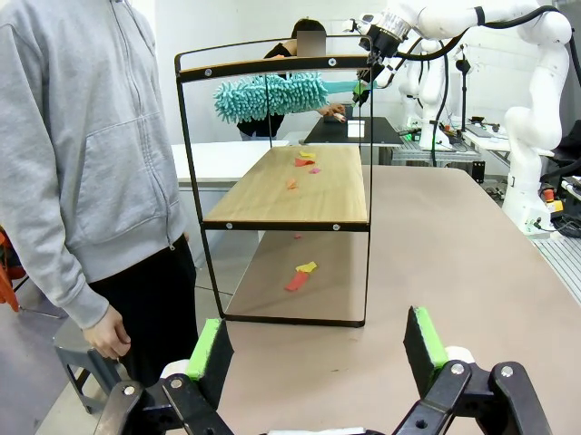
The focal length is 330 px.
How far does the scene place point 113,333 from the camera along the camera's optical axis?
0.500m

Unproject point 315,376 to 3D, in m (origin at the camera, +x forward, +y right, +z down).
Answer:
(0.362, 0.021, 0.169)

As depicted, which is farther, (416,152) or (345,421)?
(416,152)

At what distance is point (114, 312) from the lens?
510 millimetres

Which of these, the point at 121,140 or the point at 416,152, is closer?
the point at 121,140

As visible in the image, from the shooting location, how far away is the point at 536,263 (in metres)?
0.522

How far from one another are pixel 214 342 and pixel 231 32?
10.936ft

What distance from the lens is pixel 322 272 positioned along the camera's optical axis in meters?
0.559

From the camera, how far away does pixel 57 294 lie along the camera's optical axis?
41.0cm

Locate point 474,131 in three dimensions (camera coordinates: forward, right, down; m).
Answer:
(2.119, 1.317, -0.762)

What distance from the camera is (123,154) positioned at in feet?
1.641

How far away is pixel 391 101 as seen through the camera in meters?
3.043

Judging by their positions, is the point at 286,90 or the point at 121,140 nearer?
the point at 121,140

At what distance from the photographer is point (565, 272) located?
677 millimetres

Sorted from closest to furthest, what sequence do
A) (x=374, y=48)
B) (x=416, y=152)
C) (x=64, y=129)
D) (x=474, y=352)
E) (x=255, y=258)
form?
1. (x=474, y=352)
2. (x=64, y=129)
3. (x=255, y=258)
4. (x=374, y=48)
5. (x=416, y=152)

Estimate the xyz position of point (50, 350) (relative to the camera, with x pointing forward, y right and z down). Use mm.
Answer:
(1383, -1380, 651)

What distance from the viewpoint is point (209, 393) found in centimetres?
10.5

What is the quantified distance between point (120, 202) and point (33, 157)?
18.8 cm

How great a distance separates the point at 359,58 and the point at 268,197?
0.223 m

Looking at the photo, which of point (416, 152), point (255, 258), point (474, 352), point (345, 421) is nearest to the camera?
point (345, 421)

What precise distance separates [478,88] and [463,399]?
12.370ft

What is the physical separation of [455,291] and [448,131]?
1.999 m

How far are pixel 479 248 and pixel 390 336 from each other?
0.318 meters
